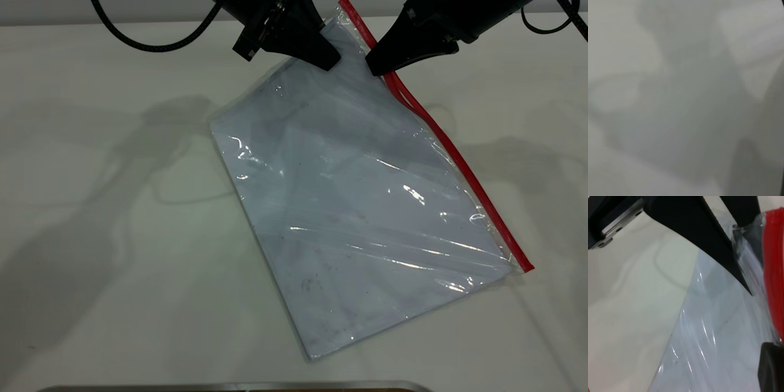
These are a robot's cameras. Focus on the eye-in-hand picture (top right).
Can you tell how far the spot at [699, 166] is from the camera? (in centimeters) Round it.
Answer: Roughly 27cm
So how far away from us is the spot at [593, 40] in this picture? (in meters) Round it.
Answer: Roughly 0.34m
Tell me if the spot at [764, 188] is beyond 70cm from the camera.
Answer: No
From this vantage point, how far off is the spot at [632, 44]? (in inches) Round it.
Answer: Roughly 13in
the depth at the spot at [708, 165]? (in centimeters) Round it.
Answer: Roughly 27cm
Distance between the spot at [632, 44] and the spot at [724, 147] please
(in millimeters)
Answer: Roughly 133mm
